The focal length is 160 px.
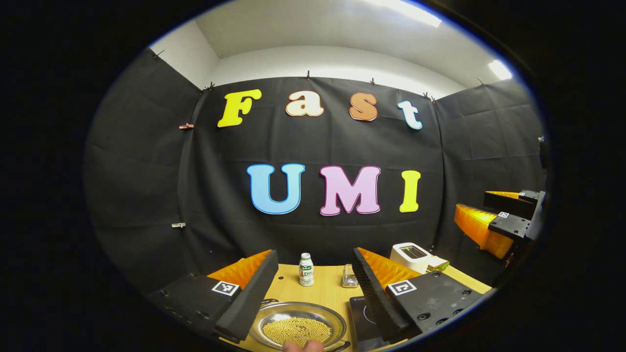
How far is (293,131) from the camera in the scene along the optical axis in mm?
860

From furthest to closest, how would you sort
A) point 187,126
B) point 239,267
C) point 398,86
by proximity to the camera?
point 398,86 → point 187,126 → point 239,267

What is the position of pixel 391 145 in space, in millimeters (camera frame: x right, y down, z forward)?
(488, -237, 863)

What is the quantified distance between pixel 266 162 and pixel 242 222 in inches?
16.56

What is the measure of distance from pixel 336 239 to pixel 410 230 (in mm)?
499

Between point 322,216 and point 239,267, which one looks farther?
point 322,216

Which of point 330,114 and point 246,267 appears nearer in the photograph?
point 246,267

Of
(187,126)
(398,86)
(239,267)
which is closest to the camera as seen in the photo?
(239,267)

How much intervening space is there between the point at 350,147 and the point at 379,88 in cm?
62.4

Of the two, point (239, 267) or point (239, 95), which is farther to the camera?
point (239, 95)

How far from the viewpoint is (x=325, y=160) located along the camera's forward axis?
0.854 metres

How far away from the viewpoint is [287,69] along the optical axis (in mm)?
905

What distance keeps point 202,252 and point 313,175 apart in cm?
96.0

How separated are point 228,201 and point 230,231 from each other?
21.7 cm

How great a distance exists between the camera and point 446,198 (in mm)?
823

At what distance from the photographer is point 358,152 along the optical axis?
857 mm

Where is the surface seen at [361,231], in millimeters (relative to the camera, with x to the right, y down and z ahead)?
(282, 349, 834)

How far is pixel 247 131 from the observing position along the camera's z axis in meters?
0.855

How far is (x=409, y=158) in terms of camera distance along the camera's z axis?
85.9 cm

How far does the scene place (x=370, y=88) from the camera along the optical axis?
89.2 centimetres

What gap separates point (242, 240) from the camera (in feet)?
2.644

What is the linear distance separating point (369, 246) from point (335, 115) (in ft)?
3.048

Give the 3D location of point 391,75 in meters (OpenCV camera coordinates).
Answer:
(0.679, -1.014, 0.935)
